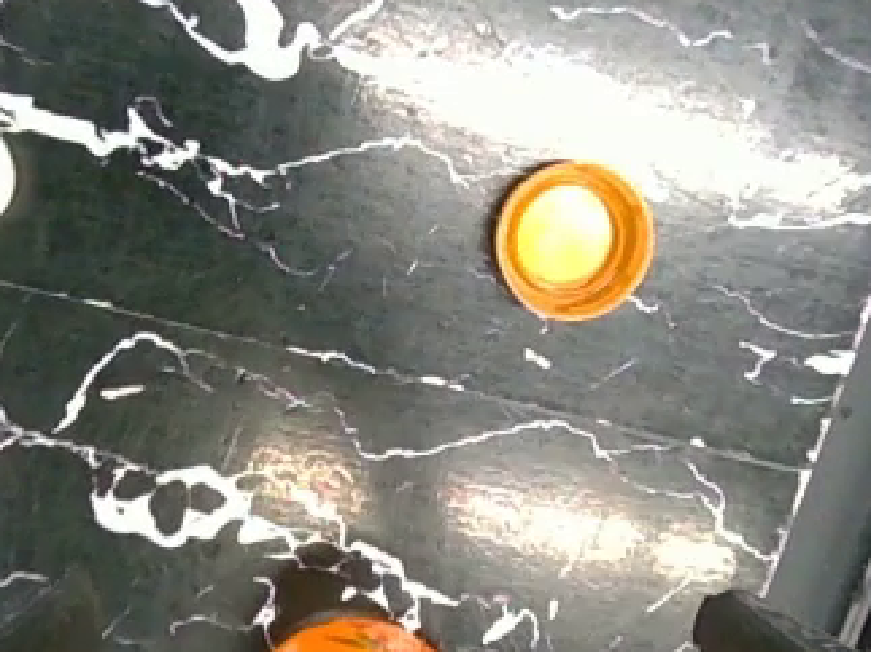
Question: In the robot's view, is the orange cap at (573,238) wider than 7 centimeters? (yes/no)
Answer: No.

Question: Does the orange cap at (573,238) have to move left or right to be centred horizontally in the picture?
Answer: left

